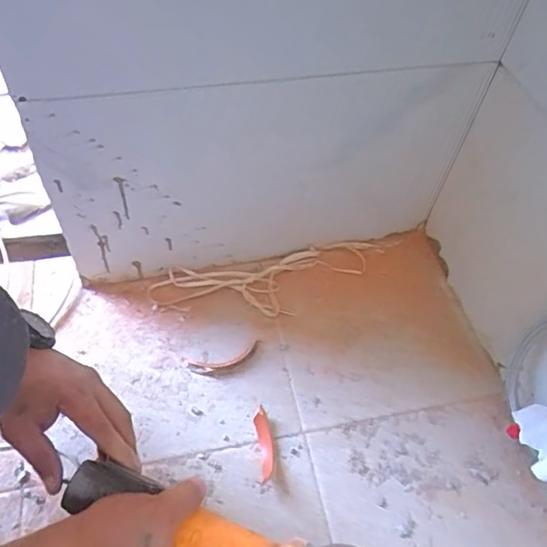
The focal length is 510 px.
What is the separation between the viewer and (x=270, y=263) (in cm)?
72.1

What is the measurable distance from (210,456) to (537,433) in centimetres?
34.4

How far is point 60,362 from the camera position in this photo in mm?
447

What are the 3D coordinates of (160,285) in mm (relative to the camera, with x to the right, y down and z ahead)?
(-151, 17, 683)

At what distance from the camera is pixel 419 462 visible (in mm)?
576

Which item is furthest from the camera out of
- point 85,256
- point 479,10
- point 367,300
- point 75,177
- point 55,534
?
point 367,300

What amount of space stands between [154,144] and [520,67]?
40.4 centimetres

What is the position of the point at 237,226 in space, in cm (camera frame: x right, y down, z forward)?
(-4.7, -6.1, 65.9)

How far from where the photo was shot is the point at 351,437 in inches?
23.08

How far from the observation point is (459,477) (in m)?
0.567

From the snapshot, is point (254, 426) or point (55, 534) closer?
point (55, 534)

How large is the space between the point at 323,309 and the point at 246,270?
12.2cm

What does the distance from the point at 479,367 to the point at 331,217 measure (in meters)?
0.275

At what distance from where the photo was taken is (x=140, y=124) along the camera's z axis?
0.496m

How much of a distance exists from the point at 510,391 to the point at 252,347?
12.55 inches

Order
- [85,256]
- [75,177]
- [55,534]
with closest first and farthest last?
[55,534]
[75,177]
[85,256]

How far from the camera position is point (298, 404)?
0.603m

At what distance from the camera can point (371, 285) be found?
72.5 centimetres

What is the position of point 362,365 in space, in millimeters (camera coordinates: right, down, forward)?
(113, 116, 644)

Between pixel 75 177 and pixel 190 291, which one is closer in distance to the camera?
pixel 75 177

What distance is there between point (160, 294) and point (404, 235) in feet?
1.215

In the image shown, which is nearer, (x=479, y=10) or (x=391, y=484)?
(x=479, y=10)

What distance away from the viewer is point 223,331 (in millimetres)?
651
